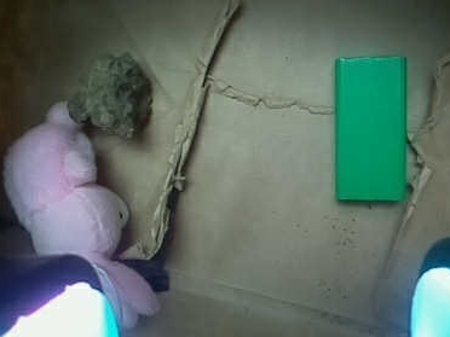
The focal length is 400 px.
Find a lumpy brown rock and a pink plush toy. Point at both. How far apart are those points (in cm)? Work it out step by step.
Lumpy brown rock: at (113, 94), depth ≈ 16.1 cm
Pink plush toy: at (69, 195), depth ≈ 14.9 cm
Difference across the image ≈ 4.1 cm
Depth difference = 16.1 - 14.9 = 1.2 cm
Total distance = √(difference across the image² + depth difference²) = √(4.1² + 1.2²) = 4.3 cm
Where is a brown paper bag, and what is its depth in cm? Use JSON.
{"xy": [275, 207], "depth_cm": 17.5}
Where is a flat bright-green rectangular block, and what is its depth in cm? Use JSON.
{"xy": [370, 129], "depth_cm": 16.6}
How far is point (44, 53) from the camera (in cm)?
19.0
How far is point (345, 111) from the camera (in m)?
0.167
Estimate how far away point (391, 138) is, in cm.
16.4
